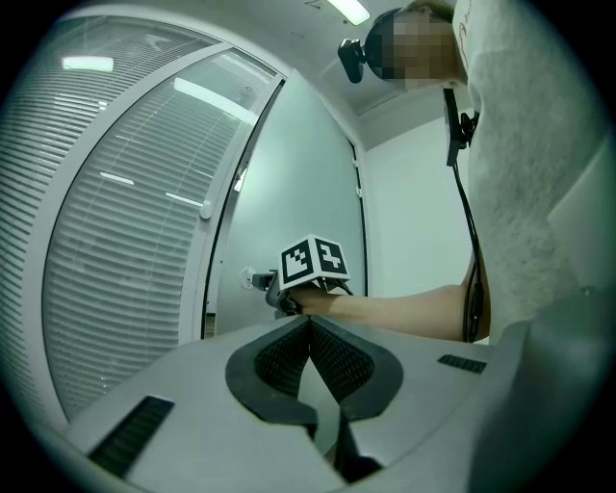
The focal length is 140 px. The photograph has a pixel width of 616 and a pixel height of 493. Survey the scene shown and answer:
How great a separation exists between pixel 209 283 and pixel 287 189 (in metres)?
0.44

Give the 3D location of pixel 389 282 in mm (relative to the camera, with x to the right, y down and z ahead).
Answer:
(603, 275, 983)

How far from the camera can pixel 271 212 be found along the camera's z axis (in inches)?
19.66

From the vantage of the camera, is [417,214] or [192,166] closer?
[192,166]

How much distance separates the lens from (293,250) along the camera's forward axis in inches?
8.42

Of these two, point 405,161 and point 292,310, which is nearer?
point 292,310

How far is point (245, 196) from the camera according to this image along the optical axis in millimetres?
439

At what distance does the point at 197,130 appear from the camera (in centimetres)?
32.7

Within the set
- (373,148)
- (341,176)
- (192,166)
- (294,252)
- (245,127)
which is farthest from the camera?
(373,148)

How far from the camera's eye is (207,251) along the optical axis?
0.33 meters

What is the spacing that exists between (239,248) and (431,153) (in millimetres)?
1582

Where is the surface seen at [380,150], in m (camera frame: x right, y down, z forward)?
(0.756, -0.995, 1.268)

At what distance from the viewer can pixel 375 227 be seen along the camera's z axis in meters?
1.07

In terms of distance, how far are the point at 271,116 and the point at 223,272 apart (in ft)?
2.40

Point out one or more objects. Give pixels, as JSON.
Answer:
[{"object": "glass door", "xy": [290, 194]}]

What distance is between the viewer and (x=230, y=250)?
38.8cm

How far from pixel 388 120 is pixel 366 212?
5.035 ft

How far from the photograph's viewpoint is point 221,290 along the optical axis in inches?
13.91
